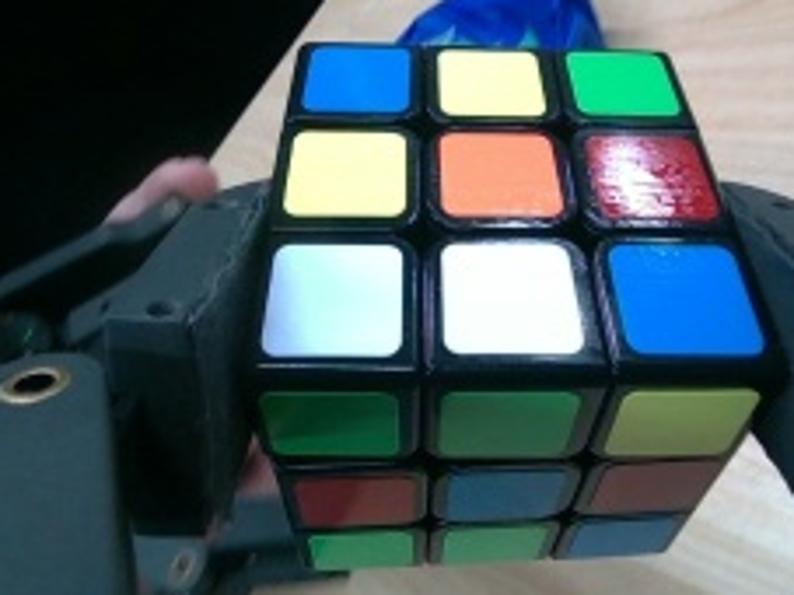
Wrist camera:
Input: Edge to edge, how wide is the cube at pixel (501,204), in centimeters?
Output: 5.6
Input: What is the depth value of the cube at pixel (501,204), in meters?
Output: 0.093
